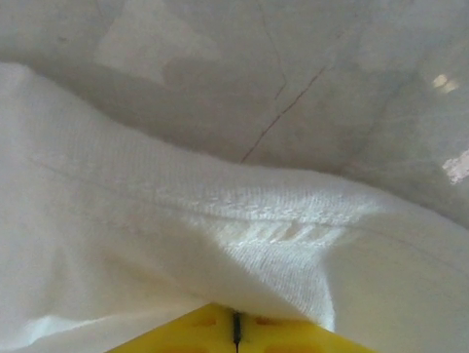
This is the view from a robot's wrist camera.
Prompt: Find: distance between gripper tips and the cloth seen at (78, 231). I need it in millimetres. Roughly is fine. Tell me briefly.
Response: The cloth seen at (78, 231) is located 44mm from the end effector's fingertips.

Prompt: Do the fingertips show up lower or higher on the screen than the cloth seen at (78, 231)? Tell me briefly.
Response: In the image, the fingertips appear lower than the cloth seen at (78, 231).

